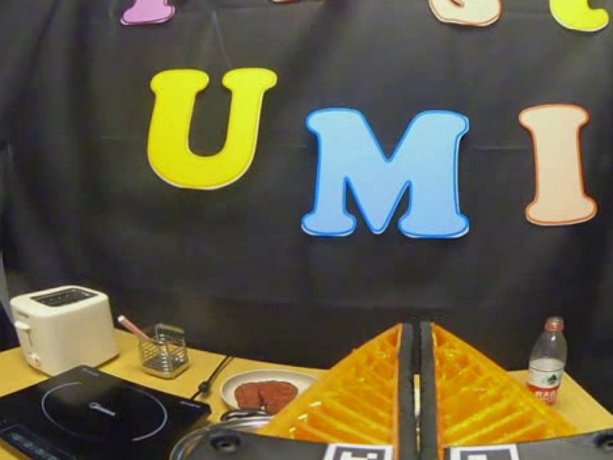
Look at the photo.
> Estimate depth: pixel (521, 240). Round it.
approx. 83 cm
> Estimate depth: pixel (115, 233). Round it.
approx. 101 cm
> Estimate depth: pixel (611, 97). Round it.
approx. 75 cm
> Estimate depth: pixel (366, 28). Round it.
approx. 88 cm
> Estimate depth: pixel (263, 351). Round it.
approx. 96 cm
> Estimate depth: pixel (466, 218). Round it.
approx. 85 cm
